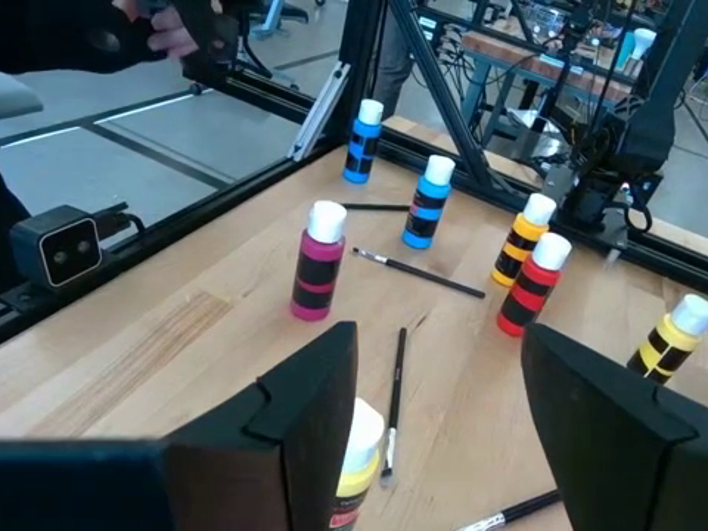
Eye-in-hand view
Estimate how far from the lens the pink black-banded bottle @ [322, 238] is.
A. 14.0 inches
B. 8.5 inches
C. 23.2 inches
A.
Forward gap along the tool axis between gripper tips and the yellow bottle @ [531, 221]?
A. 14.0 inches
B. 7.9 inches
A.
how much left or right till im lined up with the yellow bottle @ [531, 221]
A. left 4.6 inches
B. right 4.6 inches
B.
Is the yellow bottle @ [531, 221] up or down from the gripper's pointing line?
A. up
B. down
B.
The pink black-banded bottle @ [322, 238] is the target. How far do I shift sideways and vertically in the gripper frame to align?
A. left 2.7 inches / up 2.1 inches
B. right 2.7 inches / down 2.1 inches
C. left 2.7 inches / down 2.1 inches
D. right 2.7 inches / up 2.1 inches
C.
